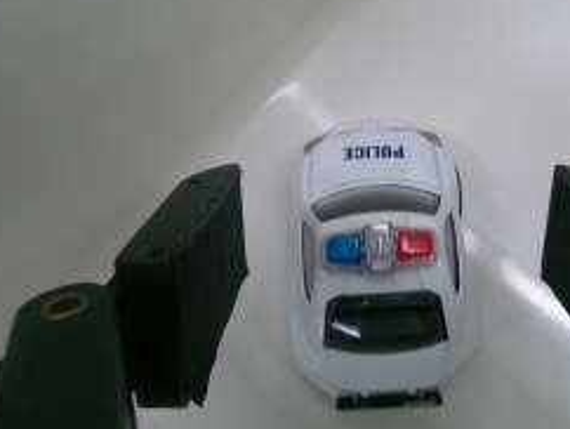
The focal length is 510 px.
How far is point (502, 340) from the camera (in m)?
0.127
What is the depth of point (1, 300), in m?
0.114
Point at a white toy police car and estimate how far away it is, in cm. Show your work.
Pixel: (382, 309)
Edge pixels: (297, 265), (462, 265)
Apparent span = 462 - 297 = 165 px
Physical span ≈ 3.6 cm
Distance from the camera = focal length × physical span / apparent span = 510 × 3.6 / 165 = 11.1 cm
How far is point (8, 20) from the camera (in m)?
0.081
